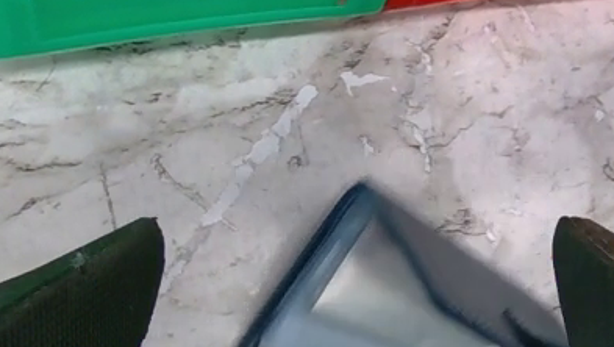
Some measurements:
[request] Determine whether pixel (402, 261) is positioned at a distance of less than 200 millimetres from the camera.
[reply] no
[request] From where this photo was taken, how far away is pixel (205, 200) (mm)?
[reply] 240
[request] Which one is more distant from the lens: pixel (375, 158) or pixel (86, 33)?
[reply] pixel (375, 158)
[request] Guess how far pixel (600, 125) is from the lens. In mm, please.
[reply] 309
[request] Tell me how far it is between pixel (600, 125) and pixel (205, 200). In mm, please.
[reply] 191
[request] Tell me the distance between the camera and pixel (525, 39). In mm, please.
[reply] 287
[request] Range to pixel (203, 325) (mm)?
[reply] 245
